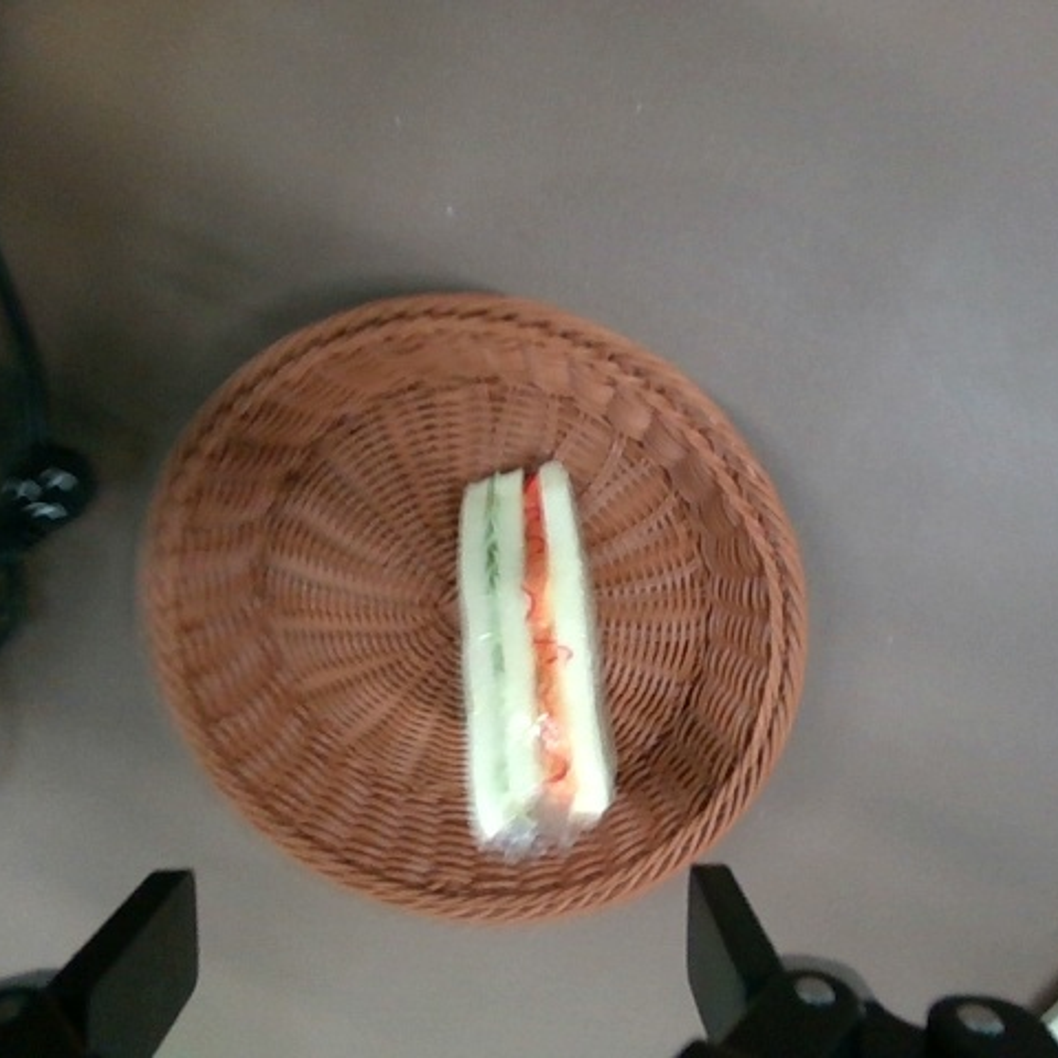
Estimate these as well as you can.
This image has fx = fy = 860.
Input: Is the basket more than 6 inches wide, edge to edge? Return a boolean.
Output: true
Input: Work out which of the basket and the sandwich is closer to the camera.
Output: the sandwich
